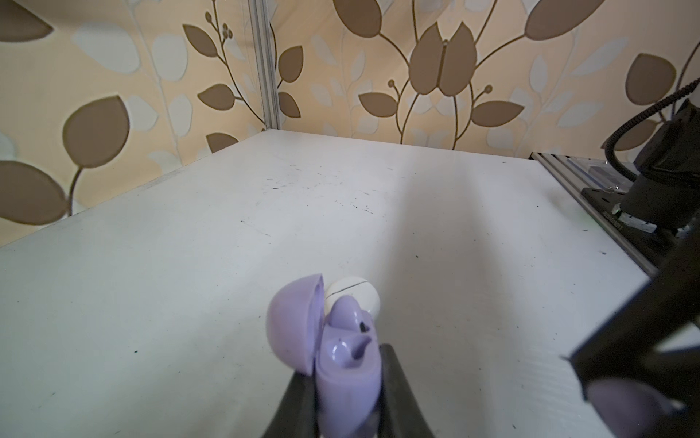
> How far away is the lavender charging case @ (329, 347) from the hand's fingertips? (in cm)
~1.9 centimetres
